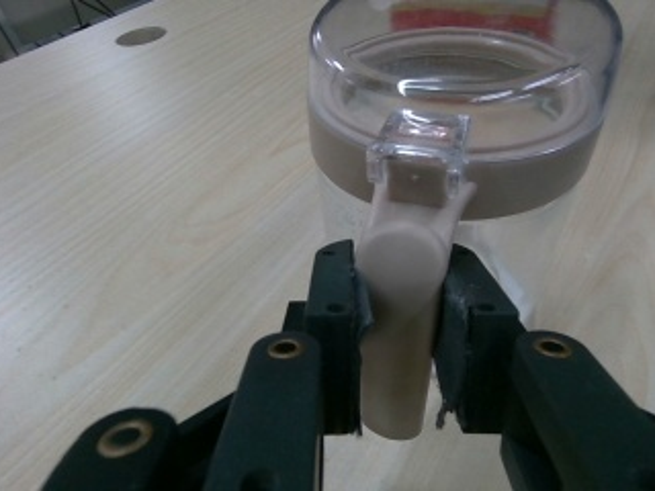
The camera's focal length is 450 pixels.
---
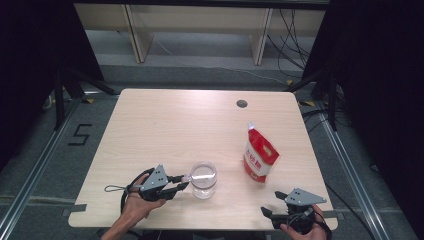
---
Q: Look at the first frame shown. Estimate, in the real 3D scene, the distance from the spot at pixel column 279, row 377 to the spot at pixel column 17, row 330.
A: 18.2 cm
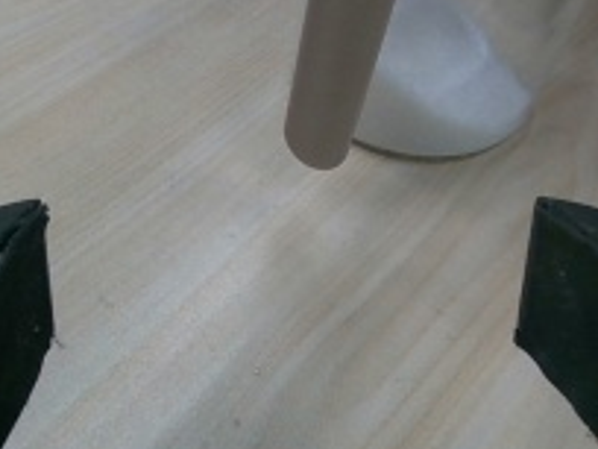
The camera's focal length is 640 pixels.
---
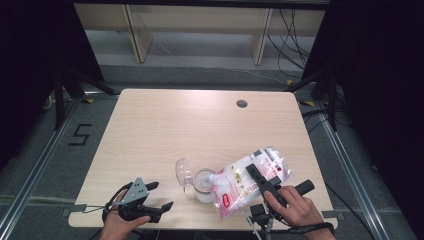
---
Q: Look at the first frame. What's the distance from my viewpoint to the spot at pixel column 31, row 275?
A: 21.9 cm
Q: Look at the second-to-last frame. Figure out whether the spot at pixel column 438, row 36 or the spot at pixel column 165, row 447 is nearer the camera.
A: The spot at pixel column 165, row 447
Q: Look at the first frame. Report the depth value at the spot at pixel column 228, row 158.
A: 27.2 cm
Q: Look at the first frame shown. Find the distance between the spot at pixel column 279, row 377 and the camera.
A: 6.4 cm
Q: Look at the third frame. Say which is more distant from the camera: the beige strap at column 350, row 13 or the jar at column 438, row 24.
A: The jar
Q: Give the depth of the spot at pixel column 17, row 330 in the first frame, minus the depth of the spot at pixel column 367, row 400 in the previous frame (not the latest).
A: 4.6 cm
